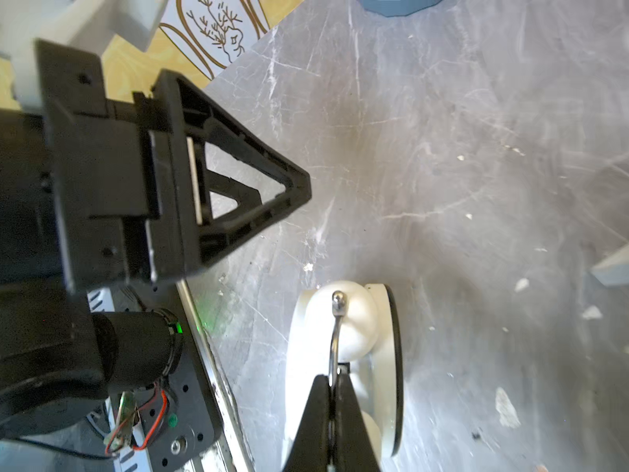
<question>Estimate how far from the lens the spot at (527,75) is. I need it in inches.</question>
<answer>8.8 in</answer>
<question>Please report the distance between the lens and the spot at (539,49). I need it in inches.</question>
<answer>8.9 in</answer>
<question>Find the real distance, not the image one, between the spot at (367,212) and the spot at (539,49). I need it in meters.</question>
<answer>0.201 m</answer>
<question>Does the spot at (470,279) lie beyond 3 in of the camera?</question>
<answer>yes</answer>
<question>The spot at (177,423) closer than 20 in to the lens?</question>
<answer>yes</answer>
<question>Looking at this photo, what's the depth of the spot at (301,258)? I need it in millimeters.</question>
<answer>250 mm</answer>
